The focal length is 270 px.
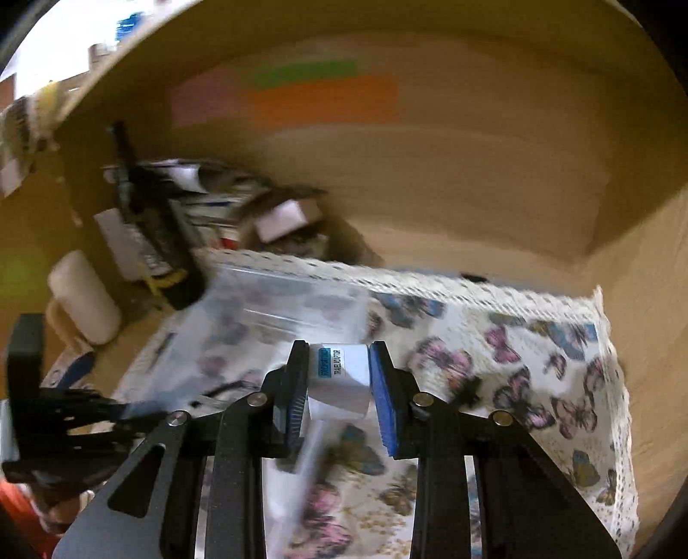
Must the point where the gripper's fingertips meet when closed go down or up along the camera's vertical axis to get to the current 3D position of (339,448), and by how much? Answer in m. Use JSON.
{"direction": "down", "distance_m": 0.108}

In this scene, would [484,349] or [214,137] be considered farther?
[214,137]

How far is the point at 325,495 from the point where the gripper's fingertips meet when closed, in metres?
0.144

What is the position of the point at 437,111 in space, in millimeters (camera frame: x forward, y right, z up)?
(253, 121, 210)

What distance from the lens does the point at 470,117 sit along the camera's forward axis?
0.797ft

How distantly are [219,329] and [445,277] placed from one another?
298 mm

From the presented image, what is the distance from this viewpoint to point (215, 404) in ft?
0.780

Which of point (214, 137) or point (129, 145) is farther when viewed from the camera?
point (214, 137)

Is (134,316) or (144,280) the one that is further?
(144,280)

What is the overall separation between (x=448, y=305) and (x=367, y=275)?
0.111 m

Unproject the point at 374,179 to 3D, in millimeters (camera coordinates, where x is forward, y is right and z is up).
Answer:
(343, 52, 145)

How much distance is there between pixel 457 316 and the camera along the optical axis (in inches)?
11.85

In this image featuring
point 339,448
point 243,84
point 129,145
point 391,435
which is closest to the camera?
point 391,435

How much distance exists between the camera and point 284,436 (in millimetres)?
65

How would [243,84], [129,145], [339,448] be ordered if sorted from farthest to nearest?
[243,84]
[129,145]
[339,448]

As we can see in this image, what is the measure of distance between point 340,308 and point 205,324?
0.182 m

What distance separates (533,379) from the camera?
22.0cm

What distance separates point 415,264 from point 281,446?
38.0cm

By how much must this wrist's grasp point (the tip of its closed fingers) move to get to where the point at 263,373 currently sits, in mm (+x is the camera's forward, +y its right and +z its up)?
(137, -79, -58)

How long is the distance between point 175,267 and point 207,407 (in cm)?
19.7

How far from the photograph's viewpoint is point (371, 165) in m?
0.331

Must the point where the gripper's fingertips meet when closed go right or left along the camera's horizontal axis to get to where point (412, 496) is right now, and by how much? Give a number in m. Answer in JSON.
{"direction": "right", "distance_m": 0.062}

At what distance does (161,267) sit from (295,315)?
0.655ft

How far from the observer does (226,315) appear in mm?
332

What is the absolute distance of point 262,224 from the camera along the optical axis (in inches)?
13.91

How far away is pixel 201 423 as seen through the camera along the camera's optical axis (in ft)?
0.214

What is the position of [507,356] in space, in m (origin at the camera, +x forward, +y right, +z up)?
(0.249, 0.194, -0.081)
